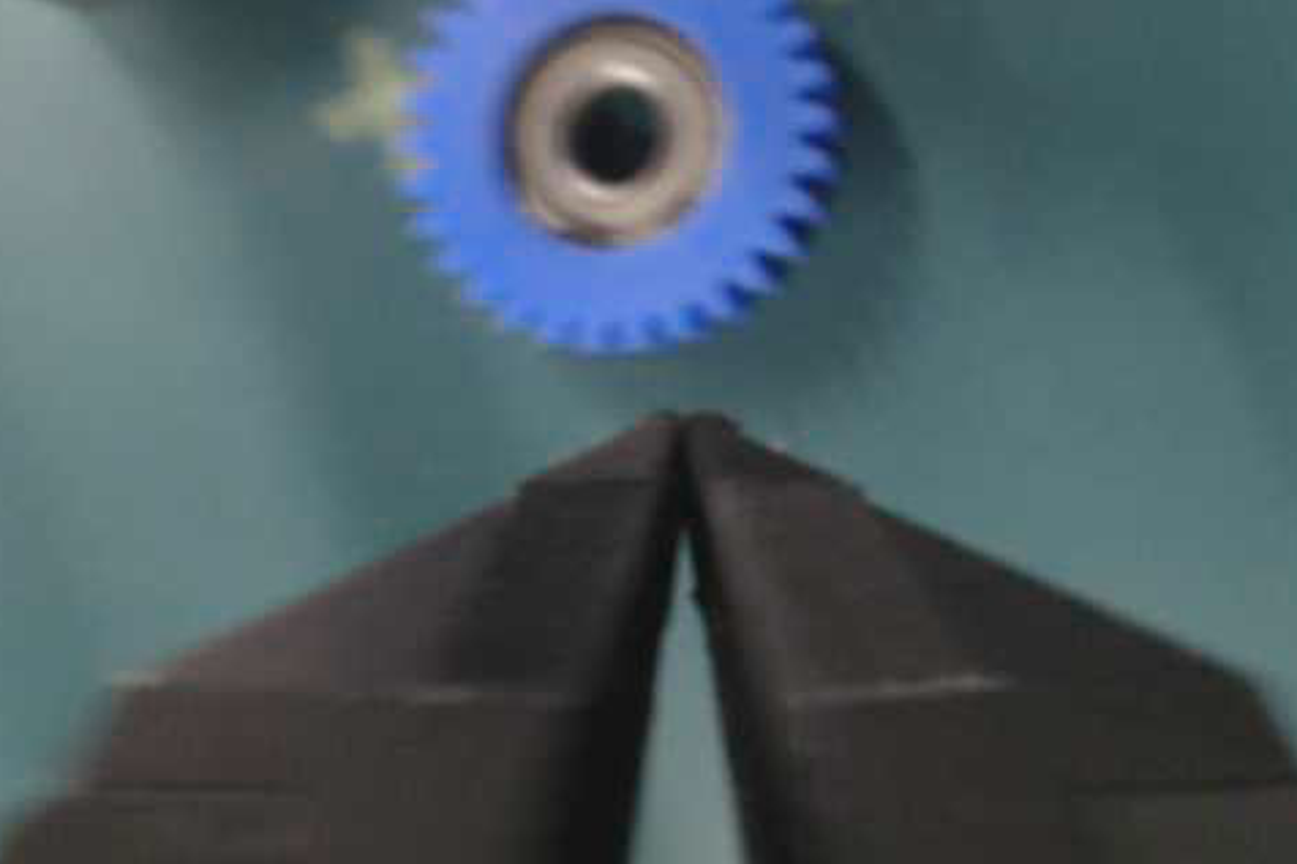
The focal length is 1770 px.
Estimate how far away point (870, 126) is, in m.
0.26
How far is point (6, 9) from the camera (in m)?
0.29
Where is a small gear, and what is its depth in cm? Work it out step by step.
Location: (619, 134)
Edges: (411, 100), (834, 166)
Size in pixels = sqrt((834 - 411)**2 + (166 - 100)**2) = 428 px
Actual size ~ 6.2 cm
Distance = focal length * actual size / size in pixels = 1770 * 6.2 / 428 = 25.6 cm
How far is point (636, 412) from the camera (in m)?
0.27
